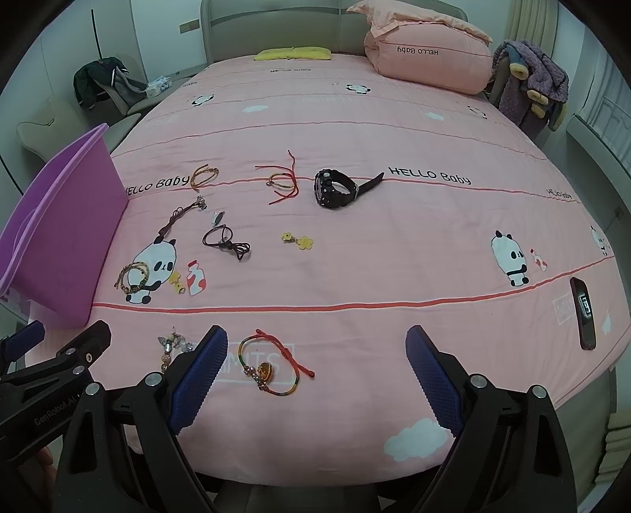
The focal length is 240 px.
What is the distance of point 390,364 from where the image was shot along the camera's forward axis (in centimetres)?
24.4

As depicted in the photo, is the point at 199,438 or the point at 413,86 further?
the point at 413,86

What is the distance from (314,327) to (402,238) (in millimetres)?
182

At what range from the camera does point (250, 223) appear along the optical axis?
347 mm

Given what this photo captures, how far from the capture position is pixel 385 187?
0.399 meters

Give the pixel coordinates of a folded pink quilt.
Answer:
(425,59)

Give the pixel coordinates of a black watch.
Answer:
(335,188)

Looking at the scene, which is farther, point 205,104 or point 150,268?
point 205,104

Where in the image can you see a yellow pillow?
(292, 53)

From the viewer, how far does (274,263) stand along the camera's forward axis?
1.017ft

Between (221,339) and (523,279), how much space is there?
1.440 feet

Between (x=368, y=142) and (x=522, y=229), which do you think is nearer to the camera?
(x=522, y=229)

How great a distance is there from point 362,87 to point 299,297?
2.858 feet

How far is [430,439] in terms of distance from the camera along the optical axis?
0.197 m

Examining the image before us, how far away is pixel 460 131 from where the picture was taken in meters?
0.579

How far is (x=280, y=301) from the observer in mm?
283

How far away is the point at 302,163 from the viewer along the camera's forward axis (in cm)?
43.1

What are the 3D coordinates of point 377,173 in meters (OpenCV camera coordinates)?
(0.112, -0.179, 0.420)

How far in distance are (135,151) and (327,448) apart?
0.817 m

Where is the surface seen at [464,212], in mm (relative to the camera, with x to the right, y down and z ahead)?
(270, -104, 376)
